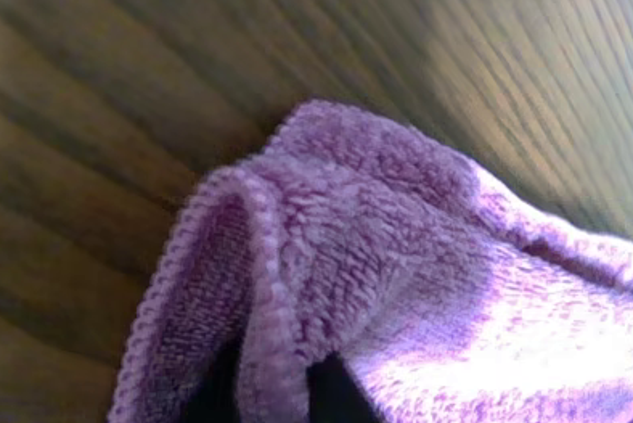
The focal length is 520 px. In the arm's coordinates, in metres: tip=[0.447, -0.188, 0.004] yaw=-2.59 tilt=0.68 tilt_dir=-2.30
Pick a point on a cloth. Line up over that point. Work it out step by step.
Cloth: at (359, 250)
Spot straight below the gripper: (227, 333)
Gap right in the image: about 0.018 m
Gap up in the image: about 0.020 m
Image right, in the arm's axes = (cos(yaw), sin(yaw)) = (cos(-2.59), sin(-2.59)) = (-0.852, -0.524)
Image up, in the arm's axes = (-sin(yaw), cos(yaw)) = (0.524, -0.852)
Move = gap right * image right + gap up * image up = 0.018 * (-0.852, -0.524) + 0.020 * (0.524, -0.852) = (-0.005, -0.026) m
New position = tip + move = (0.447, -0.188) + (-0.005, -0.026) = (0.442, -0.214) m
Length of the move = sqrt((-0.005)^2 + (-0.026)^2) = 0.026 m
Lined up before moving (within 0.02 m)? 0.026 >= 0.02, so no
